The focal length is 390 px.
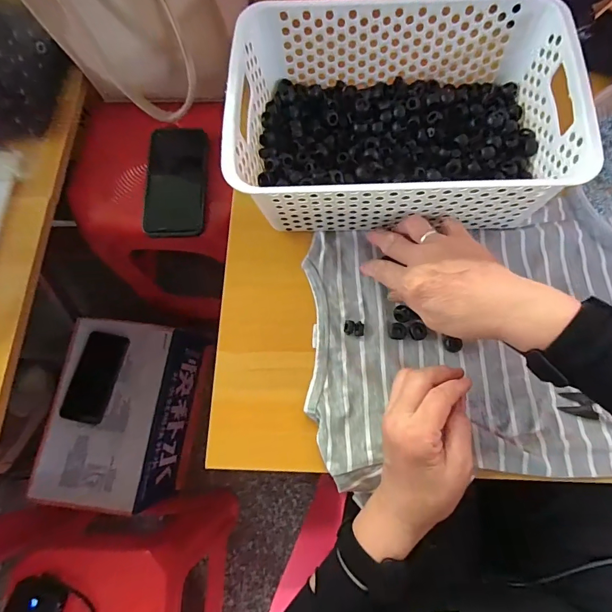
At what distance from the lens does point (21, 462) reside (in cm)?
95.8

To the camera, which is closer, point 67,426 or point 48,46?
point 48,46

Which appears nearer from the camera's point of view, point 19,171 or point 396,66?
point 396,66

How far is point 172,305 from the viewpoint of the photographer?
2.609 ft

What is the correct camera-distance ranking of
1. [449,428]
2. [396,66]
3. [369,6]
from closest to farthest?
[449,428]
[369,6]
[396,66]

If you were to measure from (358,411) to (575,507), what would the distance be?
240 mm

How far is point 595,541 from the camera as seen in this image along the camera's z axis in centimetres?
37.0

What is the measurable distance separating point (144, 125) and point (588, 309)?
0.665 metres

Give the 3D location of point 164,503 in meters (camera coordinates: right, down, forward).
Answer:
(-0.274, 0.387, 0.811)

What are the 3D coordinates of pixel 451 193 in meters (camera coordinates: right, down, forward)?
(0.125, -0.096, 0.324)

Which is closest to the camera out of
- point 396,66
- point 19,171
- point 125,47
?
point 396,66

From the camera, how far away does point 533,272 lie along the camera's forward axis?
39.2 centimetres

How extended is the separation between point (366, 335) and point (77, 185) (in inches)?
18.50

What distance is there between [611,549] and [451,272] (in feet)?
1.031

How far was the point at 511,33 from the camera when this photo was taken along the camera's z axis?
37.8 centimetres

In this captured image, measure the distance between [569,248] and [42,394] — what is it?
108.5cm

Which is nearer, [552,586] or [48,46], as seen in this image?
[552,586]

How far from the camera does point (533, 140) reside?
379 millimetres

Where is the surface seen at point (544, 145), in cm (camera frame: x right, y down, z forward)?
(23.6, -15.8, 36.6)

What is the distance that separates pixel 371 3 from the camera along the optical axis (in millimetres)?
363

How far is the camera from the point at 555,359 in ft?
0.907

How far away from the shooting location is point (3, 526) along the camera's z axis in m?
0.704

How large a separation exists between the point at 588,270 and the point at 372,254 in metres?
0.226
